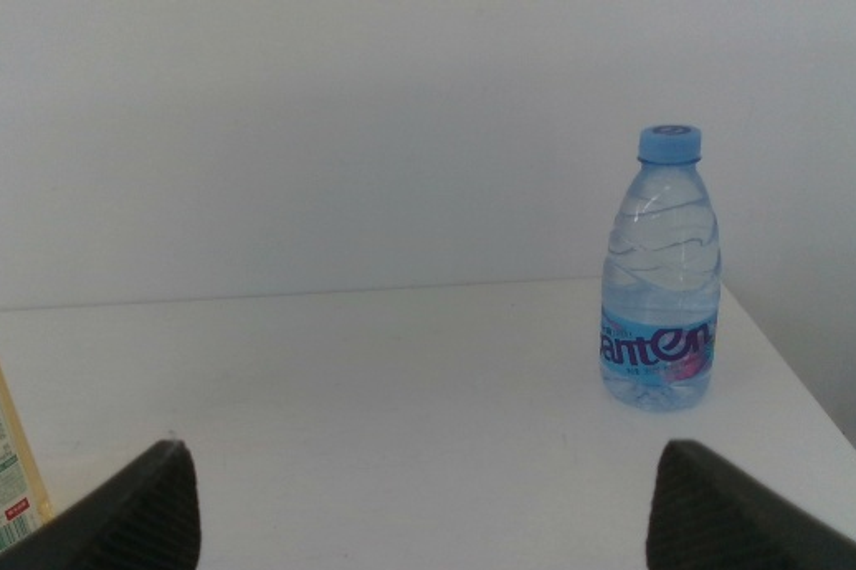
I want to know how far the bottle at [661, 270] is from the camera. The bottle at [661, 270] has a depth from the camera of 418 millimeters.
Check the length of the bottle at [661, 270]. In the real world, the longest dimension of the bottle at [661, 270] is about 165 millimeters.
